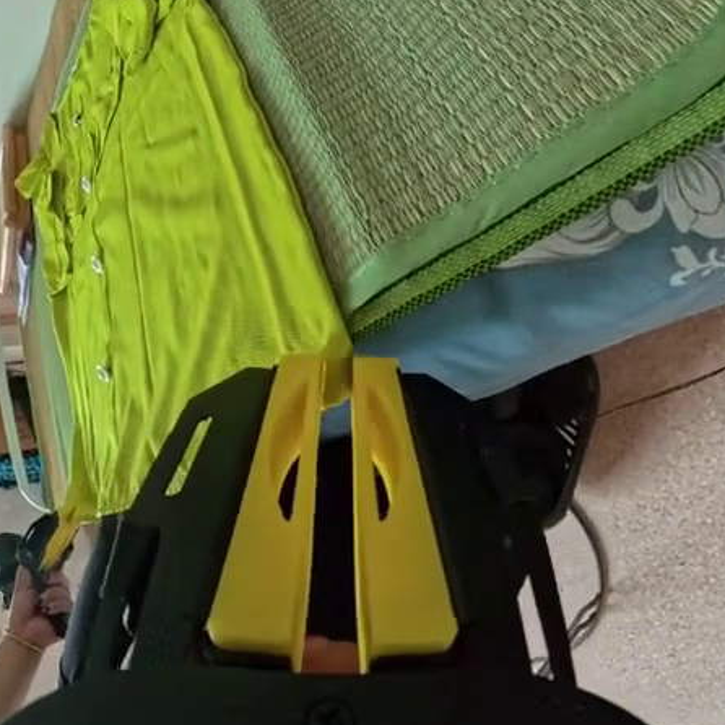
### How much more remote from the camera is the spot at (293, 151) than the spot at (527, 200), in mm?
Approx. 91 mm.

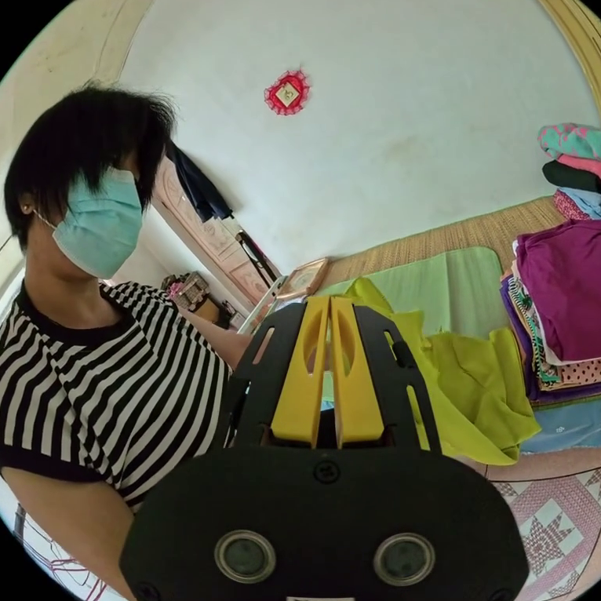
### How much more remote from the camera is the spot at (277, 134) than the spot at (445, 243), in mm?
Approx. 242 mm.

